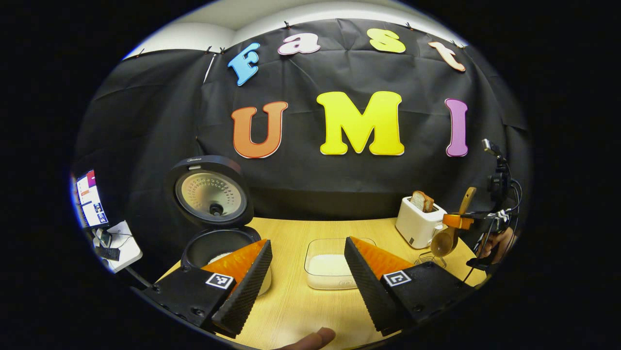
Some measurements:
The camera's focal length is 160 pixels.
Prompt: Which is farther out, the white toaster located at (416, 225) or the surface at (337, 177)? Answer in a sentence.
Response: The surface at (337, 177) is more distant.

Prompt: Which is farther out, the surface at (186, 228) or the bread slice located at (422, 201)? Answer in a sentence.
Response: The surface at (186, 228) is more distant.

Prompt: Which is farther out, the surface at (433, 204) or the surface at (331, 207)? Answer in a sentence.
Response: The surface at (331, 207) is more distant.

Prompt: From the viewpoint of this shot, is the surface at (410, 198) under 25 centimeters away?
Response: No

